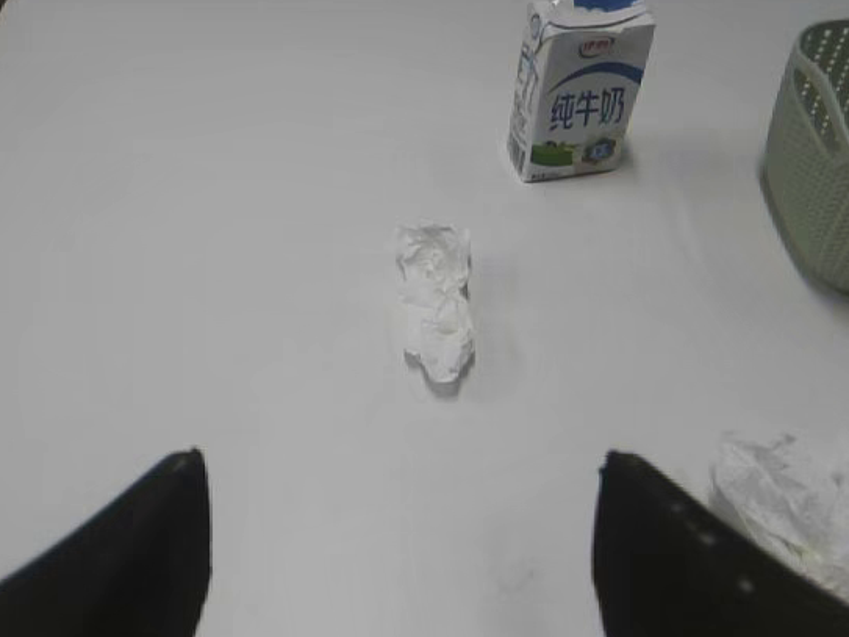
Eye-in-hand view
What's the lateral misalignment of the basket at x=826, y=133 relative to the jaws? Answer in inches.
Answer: The horizontal offset in the image from the tool tip to the basket is 9.4 in to the right.
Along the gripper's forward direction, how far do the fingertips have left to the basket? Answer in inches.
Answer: In the pointing direction, the distance still to close between the jaws and the basket is 13.3 in.
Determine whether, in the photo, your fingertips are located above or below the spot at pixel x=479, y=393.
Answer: In the photo, the fingertips are below the spot at pixel x=479, y=393.
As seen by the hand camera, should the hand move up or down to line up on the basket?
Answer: To point straight at the basket, the robot's hand shifts in its camera picture up.
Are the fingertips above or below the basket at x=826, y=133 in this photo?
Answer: In the photo, the fingertips are below the basket at x=826, y=133.
